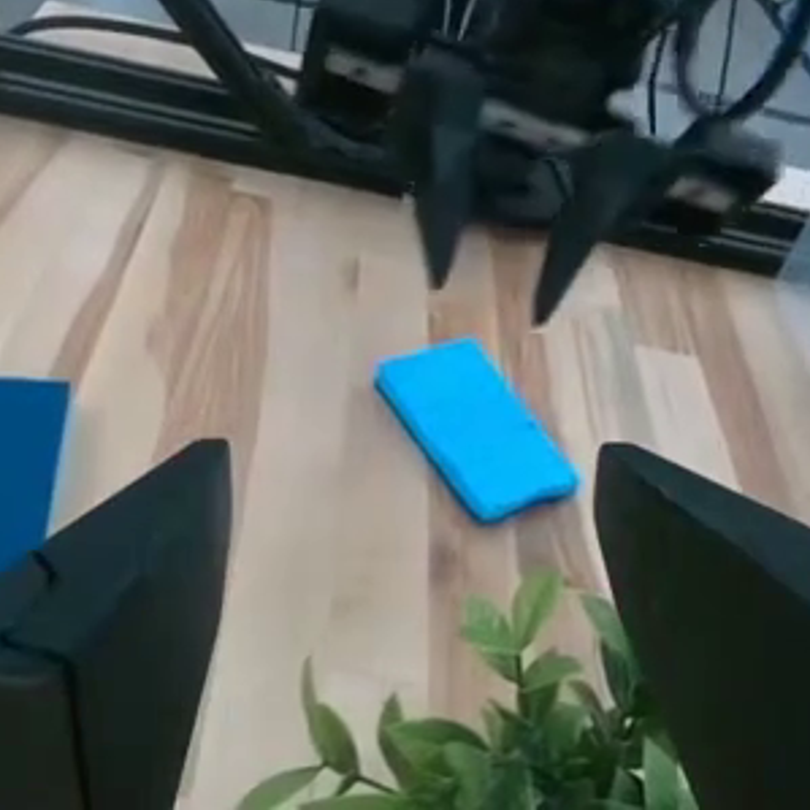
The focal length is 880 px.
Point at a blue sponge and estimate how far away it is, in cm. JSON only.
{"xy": [472, 426], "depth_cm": 45.7}
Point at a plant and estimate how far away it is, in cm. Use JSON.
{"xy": [567, 751], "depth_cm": 22.9}
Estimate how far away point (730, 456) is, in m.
0.498
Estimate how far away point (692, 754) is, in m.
0.084
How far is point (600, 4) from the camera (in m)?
0.319
